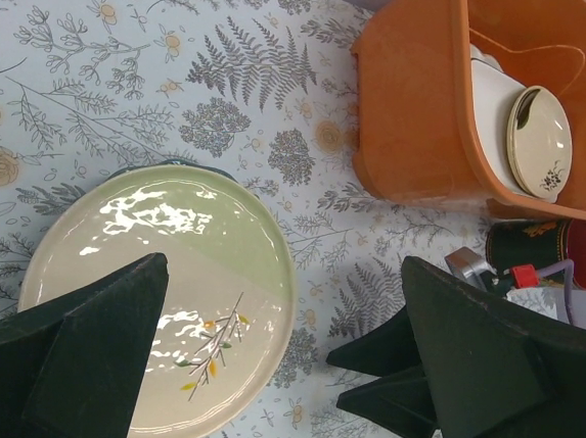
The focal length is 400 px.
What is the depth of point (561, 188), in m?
0.58
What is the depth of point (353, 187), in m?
0.47
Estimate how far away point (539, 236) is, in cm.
55.1
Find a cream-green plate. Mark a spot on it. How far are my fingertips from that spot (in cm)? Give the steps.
Where the fingertips would meet: at (283, 264), depth ≈ 14.9 cm
Cream-green plate: at (226, 322), depth ≈ 32.8 cm
Ahead = object depth − fingertip depth = 32.8 − 14.9 = 17.9 cm
Right of the fingertips ≈ -4.9 cm
Down from the fingertips ≈ 6.9 cm
Total distance = √(ahead² + right² + down²) = √(17.9² + (-4.9)² + 6.9²) = 19.8 cm
